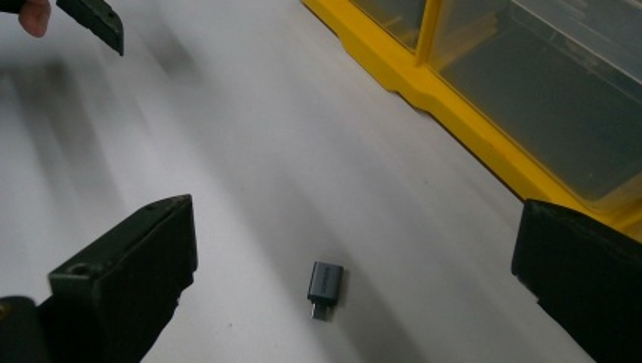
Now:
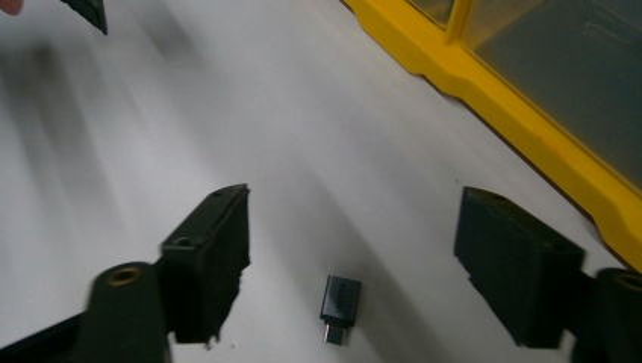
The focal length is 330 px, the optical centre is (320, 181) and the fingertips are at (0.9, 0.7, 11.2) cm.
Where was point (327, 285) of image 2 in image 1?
[314, 269]
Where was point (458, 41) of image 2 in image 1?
[425, 64]
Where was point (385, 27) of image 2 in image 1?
[364, 51]
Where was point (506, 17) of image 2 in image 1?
[465, 45]
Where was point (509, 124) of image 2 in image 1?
[468, 134]
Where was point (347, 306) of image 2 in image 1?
[331, 287]
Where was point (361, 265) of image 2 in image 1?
[341, 253]
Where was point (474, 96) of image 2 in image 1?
[440, 109]
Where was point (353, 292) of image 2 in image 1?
[336, 276]
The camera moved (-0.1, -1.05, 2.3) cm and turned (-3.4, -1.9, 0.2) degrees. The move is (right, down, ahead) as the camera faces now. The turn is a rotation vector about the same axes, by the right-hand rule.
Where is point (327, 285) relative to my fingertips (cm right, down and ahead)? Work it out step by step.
Same point in image 1: (314, 269)
Lens distortion: small
With the camera's turn undone = (314, 269) rotated by (3.4, 1.9, -0.2) degrees = (325, 248)
Shift in y = 248 − 285 = -37 px
Pixels from centre = 248 − 181 = 67 px
Depth = (focal length × move down − pixels from centre × move ahead) / shift = (330 × (-1.05) − 67 × 2.3) / (-37) = (-346.5 − 154.1) / (-37) = -500.6 / (-37) = 13.5 cm
Right of the camera = (x − centre x) × depth / focal length = (327 − 320) × 13.5 / 330 = 0.3 cm
Down from the camera = (y − centre y) × depth / focal length = (285 − 181) × 13.5 / 330 = 4.3 cm
From the fingertips = (right, down, depth) − fingertips = (0.3, 4.3, 13.5) − (0.9, 0.7, 11.2) = (-0.6, 3.6, 2.3) cm
Between the fingers? no
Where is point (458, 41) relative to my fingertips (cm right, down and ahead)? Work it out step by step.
Same point in image 1: (425, 64)
Lens distortion: small
With the camera's turn undone = (425, 64) rotated by (3.4, 1.9, -0.2) degrees = (439, 40)
Shift in x = 439 − 458 = -19 px
Pixels from centre = 439 − 320 = 119 px
Depth = (focal length × move right − pixels from centre × move ahead) / shift = (330 × (-0.1) − 119 × 2.3) / (-19) = (-33 − 273.7) / (-19) = -306.7 / (-19) = 16.1 cm
Right of the camera = (x − centre x) × depth / focal length = (458 − 320) × 16.1 / 330 = 6.7 cm
Down from the camera = (y − centre y) × depth / focal length = (41 − 181) × 16.1 / 330 = -6.8 cm
From the fingertips = (right, down, depth) − fingertips = (6.7, -6.8, 16.1) − (0.9, 0.7, 11.2) = (5.8, -7.5, 4.9) cm
Between the fingers? no
